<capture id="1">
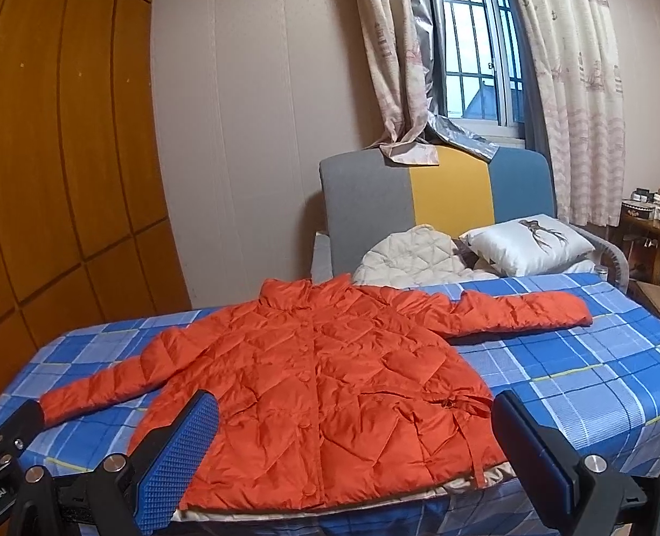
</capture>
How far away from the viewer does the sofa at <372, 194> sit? about 4.6 ft
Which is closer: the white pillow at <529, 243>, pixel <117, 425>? pixel <117, 425>
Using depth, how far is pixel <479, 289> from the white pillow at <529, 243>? about 1.5 ft
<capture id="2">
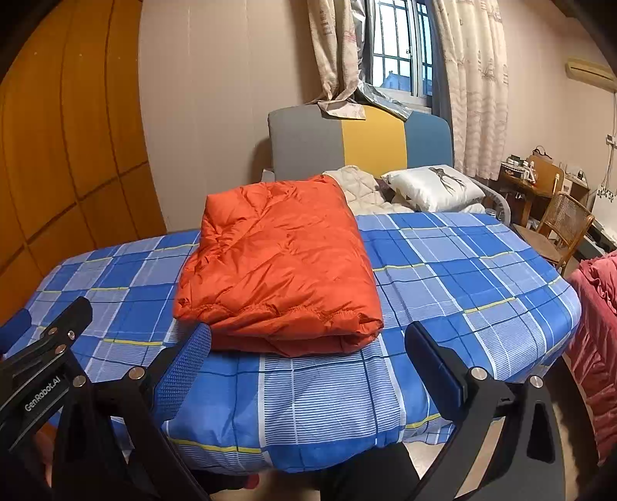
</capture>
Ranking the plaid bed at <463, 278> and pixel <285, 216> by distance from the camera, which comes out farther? the plaid bed at <463, 278>
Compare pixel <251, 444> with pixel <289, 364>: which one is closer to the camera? pixel <251, 444>
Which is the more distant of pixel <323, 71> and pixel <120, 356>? pixel <323, 71>
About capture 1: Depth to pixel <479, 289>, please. about 2.6 ft
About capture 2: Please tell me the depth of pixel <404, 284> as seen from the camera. about 1.4 ft
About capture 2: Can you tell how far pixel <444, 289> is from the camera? about 1.4 ft
